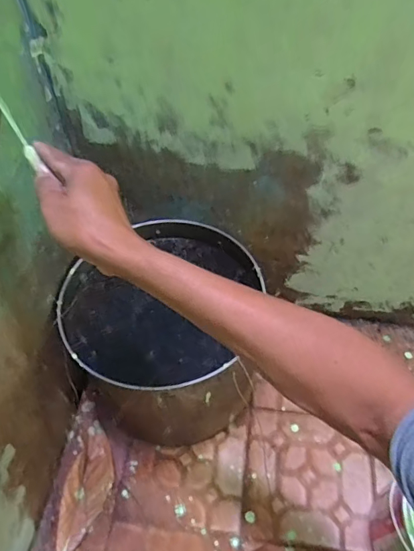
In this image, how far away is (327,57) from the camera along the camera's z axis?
475 millimetres

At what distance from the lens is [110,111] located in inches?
22.57

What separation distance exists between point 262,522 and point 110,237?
0.552m

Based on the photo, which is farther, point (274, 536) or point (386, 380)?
point (274, 536)

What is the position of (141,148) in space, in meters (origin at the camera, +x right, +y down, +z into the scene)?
(-0.092, -0.180, 0.612)

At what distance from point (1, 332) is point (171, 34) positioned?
39.1 centimetres

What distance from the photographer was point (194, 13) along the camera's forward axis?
461mm

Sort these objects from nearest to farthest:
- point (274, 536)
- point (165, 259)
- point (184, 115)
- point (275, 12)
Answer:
point (165, 259), point (275, 12), point (184, 115), point (274, 536)

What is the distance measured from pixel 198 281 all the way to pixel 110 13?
1.123 feet

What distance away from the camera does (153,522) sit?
0.676 metres

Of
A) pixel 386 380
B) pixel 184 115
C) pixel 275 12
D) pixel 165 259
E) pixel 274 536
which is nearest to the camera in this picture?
pixel 386 380

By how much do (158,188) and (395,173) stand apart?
0.337 meters

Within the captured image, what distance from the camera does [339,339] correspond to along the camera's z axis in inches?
12.16

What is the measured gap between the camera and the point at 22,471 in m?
0.602

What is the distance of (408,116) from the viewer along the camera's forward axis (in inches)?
20.42

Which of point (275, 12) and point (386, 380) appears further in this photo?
point (275, 12)

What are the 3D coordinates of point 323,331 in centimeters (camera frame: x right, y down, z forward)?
(8.4, 4.0, 31.2)

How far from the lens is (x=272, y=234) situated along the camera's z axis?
0.706 metres

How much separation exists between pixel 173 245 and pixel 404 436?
526 mm

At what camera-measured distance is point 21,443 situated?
1.926ft

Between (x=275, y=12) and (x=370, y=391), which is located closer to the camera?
(x=370, y=391)

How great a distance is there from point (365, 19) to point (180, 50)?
19.9cm

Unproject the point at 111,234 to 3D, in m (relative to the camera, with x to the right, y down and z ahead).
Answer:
(-0.073, -0.032, 0.332)
